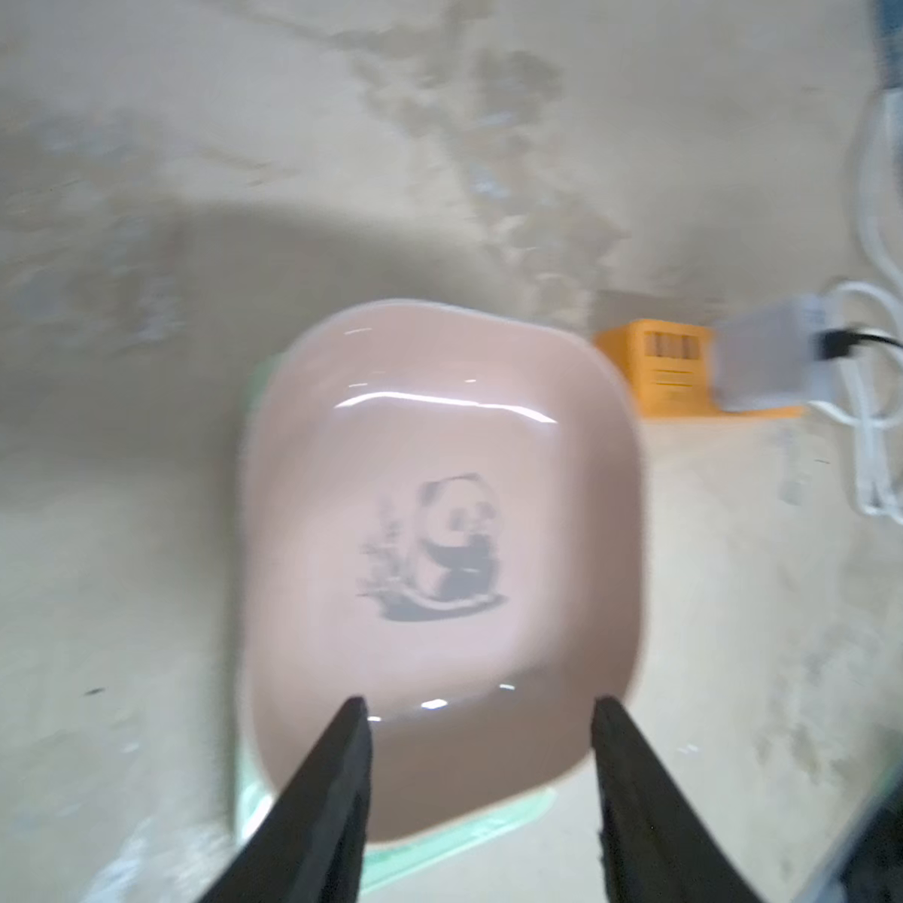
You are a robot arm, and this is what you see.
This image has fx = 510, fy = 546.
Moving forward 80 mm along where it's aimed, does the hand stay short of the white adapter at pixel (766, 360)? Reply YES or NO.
YES
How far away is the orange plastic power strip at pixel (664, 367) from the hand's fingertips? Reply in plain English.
The orange plastic power strip at pixel (664, 367) is located 211 mm from the end effector's fingertips.
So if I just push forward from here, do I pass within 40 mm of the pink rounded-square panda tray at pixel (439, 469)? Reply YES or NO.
YES
